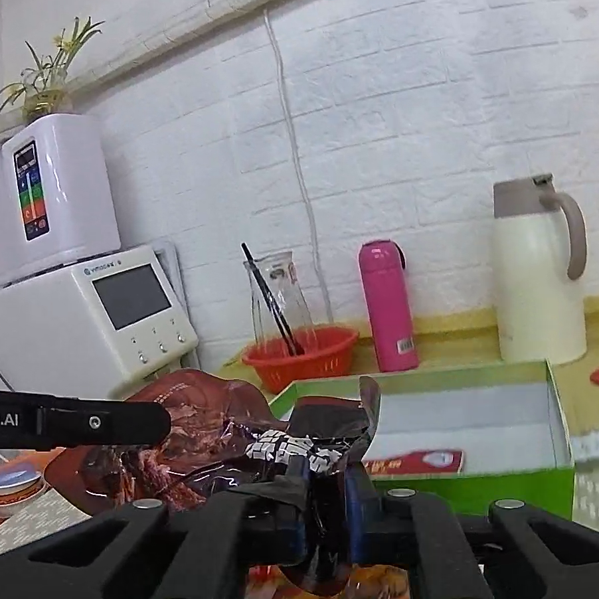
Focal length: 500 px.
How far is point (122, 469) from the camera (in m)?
0.207
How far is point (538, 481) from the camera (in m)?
0.278
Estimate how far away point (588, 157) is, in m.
0.641
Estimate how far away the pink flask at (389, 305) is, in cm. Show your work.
True size: about 6.2 cm
Edges: (368, 308), (408, 303)
Size in the image = sqrt((408 - 368)^2 + (308 - 303)^2) = 40 px
Distance = focal length * true size / size in the image = 500 * 6.2 / 40 = 77.5 cm
